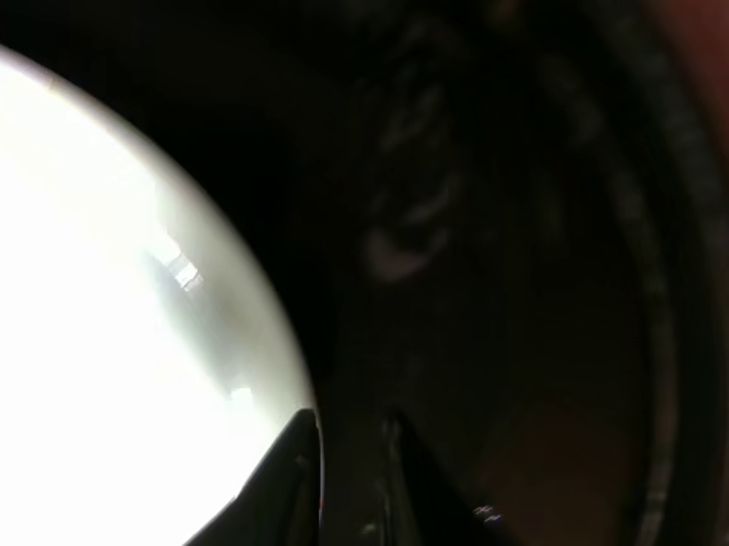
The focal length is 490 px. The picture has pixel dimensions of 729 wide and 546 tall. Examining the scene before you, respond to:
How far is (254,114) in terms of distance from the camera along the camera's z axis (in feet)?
0.36

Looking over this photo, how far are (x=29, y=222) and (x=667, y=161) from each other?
6.55 inches

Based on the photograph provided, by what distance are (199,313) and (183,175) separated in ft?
0.10

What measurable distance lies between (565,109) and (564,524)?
129 millimetres

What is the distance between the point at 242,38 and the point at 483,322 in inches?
3.71

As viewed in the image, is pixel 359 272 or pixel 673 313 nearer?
pixel 359 272

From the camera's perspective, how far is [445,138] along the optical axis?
4.91 inches

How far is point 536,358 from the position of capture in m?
0.15

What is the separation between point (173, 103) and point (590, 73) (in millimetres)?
107

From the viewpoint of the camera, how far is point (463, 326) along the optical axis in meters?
0.14

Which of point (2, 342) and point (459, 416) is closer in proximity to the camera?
point (2, 342)

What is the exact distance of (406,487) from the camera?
0.07 metres

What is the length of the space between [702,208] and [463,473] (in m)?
0.11

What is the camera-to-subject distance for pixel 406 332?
13.3 cm

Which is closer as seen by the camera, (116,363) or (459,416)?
(116,363)

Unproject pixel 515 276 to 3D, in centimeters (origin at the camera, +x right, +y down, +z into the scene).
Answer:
(4.2, 0.1, 13.8)

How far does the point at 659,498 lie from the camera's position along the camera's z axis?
0.17 meters

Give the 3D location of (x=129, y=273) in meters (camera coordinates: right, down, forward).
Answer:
(-0.051, 0.000, 0.105)

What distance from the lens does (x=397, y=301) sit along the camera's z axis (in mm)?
130

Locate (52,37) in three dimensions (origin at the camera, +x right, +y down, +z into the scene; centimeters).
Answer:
(-6.4, -4.8, 9.7)

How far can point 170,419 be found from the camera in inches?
4.42
